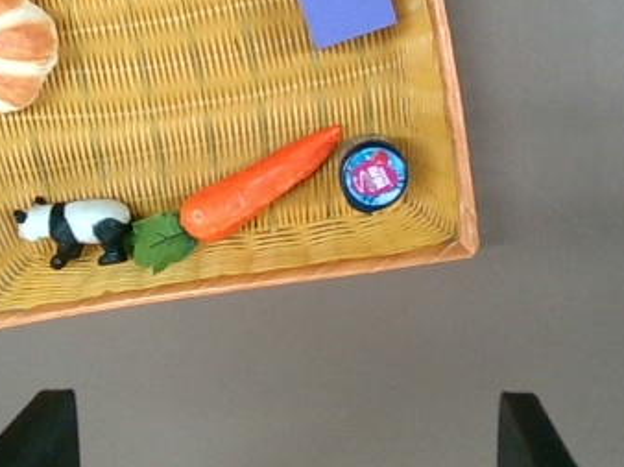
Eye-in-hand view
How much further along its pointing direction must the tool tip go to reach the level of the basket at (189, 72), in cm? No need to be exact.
41
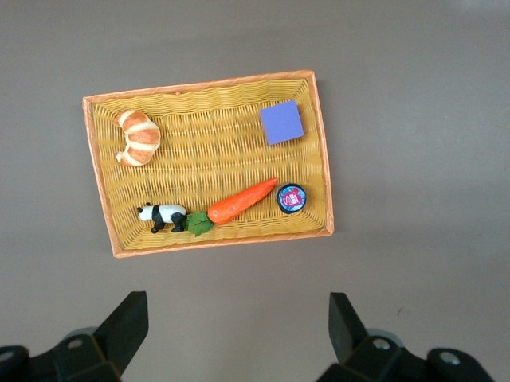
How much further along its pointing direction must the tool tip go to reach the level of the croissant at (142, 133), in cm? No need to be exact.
38
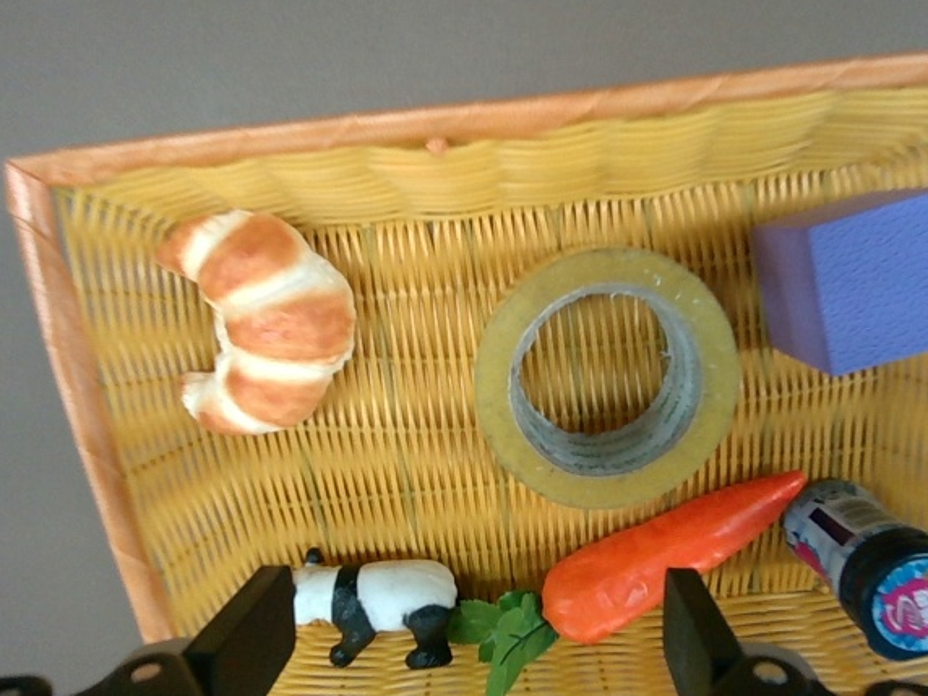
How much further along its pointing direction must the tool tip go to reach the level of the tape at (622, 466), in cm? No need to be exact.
11
